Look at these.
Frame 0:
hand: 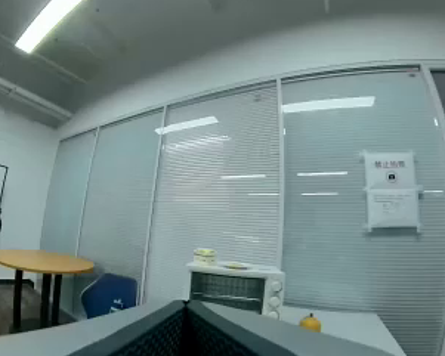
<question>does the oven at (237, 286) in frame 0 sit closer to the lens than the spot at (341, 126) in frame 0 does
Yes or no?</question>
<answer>yes</answer>
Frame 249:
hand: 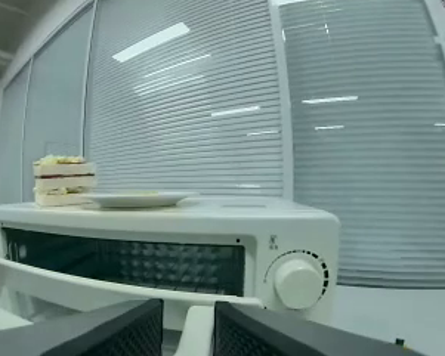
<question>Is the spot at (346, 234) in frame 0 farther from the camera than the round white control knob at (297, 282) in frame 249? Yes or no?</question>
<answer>yes</answer>
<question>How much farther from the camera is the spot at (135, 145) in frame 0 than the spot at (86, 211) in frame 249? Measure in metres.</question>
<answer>1.95 meters</answer>
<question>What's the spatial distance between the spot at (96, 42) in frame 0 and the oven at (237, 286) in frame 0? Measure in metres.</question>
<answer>3.46 meters</answer>
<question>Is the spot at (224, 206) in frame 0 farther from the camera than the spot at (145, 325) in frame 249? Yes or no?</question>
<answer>yes</answer>
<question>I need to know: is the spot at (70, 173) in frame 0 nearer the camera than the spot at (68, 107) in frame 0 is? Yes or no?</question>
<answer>yes</answer>
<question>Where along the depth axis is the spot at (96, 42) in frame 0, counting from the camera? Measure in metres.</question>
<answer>2.59 meters</answer>
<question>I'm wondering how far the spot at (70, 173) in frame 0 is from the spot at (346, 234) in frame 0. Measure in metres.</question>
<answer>3.07 meters</answer>
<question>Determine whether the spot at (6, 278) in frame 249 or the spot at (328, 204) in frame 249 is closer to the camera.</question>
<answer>the spot at (6, 278) in frame 249</answer>
